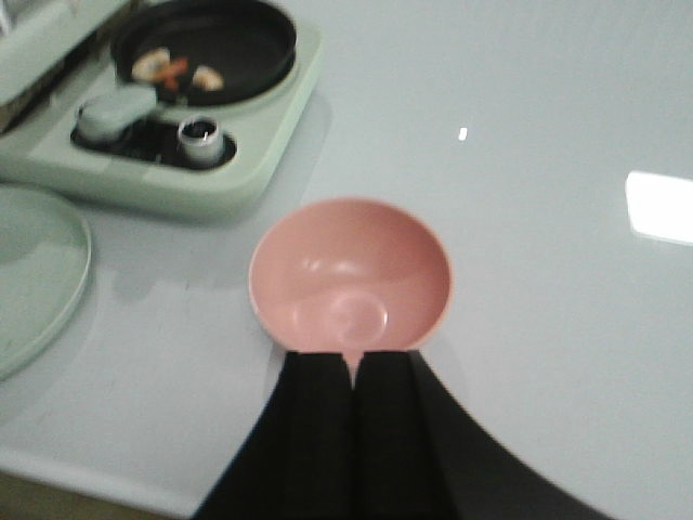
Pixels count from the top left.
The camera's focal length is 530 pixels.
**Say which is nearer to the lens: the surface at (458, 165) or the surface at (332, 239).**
Between the surface at (332, 239) and the surface at (458, 165), the nearer to the camera turns out to be the surface at (332, 239).

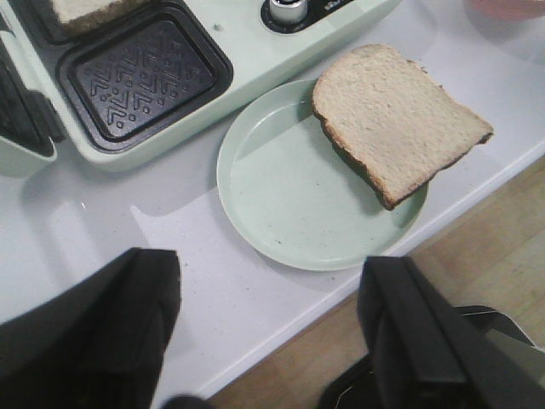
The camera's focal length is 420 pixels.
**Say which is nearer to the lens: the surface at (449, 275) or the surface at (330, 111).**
Between the surface at (330, 111) and the surface at (449, 275), the nearer to the camera turns out to be the surface at (330, 111).

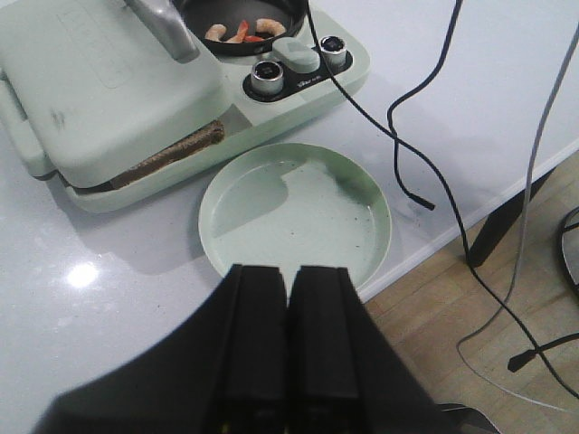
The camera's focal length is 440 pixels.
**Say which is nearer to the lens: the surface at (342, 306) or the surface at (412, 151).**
Between the surface at (412, 151) and the surface at (342, 306), the nearer to the camera turns out to be the surface at (342, 306).

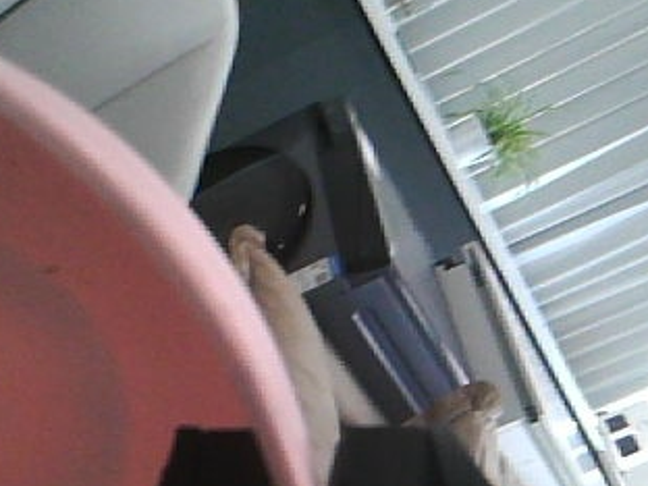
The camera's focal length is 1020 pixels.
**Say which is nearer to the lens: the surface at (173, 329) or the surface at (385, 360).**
Between the surface at (385, 360) and the surface at (173, 329), the nearer to the camera turns out to be the surface at (173, 329).

